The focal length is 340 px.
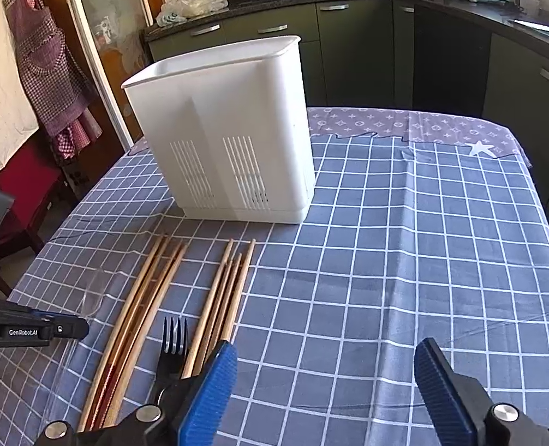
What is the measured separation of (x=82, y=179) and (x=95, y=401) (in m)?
1.54

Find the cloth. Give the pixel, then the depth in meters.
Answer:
[433,260], 0.247 meters

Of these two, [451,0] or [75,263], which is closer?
[75,263]

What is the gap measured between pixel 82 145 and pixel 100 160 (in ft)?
0.40

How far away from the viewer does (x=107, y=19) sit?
1158mm

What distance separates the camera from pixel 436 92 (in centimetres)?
125.5

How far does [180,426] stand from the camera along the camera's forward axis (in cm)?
6.9

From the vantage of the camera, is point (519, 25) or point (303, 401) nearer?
point (303, 401)

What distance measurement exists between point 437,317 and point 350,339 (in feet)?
0.21

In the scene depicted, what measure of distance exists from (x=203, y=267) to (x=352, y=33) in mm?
1699

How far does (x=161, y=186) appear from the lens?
41.8 cm

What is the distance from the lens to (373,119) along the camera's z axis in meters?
0.44

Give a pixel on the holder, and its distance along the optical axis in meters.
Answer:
[225,145], 0.262 meters

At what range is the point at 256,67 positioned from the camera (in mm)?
205

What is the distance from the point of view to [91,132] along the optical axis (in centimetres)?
125.7

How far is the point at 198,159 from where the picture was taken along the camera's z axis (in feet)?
0.92

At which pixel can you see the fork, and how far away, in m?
[173, 350], 0.235 m

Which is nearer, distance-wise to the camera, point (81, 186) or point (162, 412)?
point (162, 412)

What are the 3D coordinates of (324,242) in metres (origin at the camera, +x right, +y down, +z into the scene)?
(0.043, 0.017, 0.284)

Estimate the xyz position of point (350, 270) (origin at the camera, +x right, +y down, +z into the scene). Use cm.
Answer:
(5.9, 3.7, 25.7)
